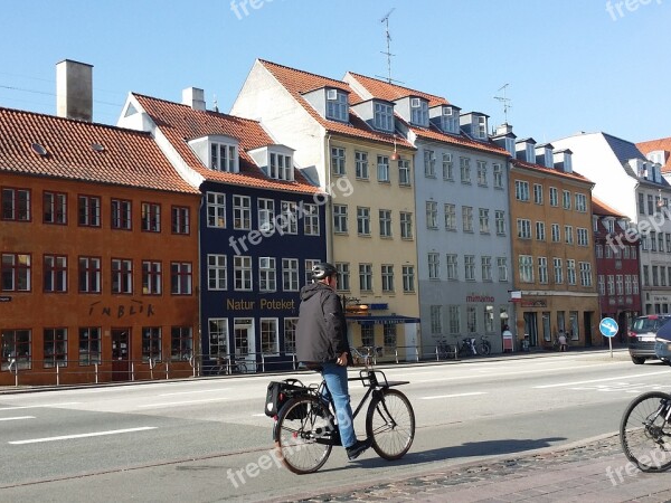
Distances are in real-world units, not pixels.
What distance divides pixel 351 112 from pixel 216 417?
37930 mm

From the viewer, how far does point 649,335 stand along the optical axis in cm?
2912

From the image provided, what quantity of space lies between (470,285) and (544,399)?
37.4 m

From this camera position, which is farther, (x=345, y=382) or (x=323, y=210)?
(x=323, y=210)

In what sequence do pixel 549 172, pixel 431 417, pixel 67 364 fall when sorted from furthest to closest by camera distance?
pixel 549 172 → pixel 67 364 → pixel 431 417

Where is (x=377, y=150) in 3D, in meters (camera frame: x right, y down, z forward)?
(2.20, -5.31, 48.86)

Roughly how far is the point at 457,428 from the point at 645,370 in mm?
14470

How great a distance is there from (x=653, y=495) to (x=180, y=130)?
37.5m

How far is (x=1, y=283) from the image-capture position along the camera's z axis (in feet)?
108

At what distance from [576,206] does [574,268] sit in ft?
15.2

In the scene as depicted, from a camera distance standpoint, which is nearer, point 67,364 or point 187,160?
point 67,364

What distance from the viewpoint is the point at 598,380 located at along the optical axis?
21590mm

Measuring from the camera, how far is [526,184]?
60374 millimetres

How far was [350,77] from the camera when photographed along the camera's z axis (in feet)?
180

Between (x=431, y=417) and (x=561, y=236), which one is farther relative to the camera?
(x=561, y=236)

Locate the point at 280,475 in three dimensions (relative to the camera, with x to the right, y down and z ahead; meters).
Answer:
(-0.53, 2.13, 8.84)

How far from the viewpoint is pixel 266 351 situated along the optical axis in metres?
41.7

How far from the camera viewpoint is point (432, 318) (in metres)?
51.0

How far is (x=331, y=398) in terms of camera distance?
8.77 metres

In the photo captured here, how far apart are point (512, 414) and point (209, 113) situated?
3442 centimetres

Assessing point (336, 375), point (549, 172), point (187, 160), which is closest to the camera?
point (336, 375)

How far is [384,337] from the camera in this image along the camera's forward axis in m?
47.6

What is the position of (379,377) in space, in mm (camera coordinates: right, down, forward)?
(1263, 3601, 26654)
